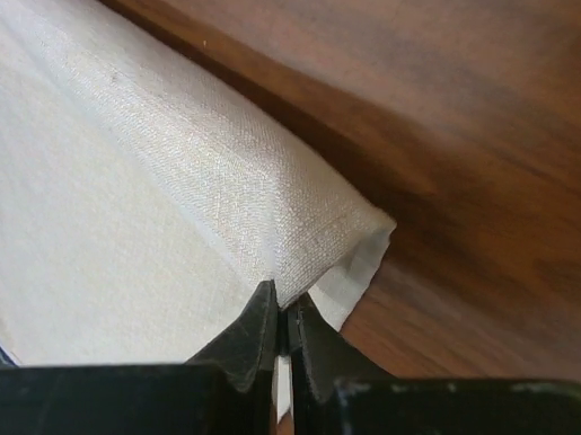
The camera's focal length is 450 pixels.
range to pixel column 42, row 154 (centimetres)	28.8
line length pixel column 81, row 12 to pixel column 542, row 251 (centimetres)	20.6
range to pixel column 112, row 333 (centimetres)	31.6
